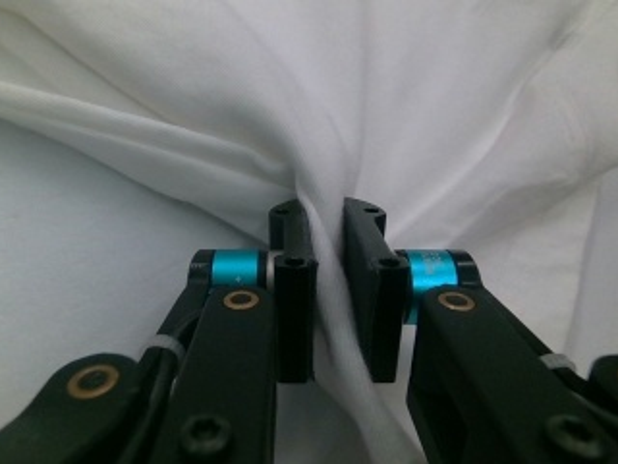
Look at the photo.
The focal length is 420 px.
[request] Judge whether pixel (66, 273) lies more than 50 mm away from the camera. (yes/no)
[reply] yes
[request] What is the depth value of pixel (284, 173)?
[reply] 127 mm
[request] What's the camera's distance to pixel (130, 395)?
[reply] 54 mm
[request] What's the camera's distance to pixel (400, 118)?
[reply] 177 mm
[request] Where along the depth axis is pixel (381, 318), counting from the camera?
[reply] 85 mm
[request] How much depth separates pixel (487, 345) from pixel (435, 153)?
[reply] 109 mm
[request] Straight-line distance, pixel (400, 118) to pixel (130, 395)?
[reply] 154 mm
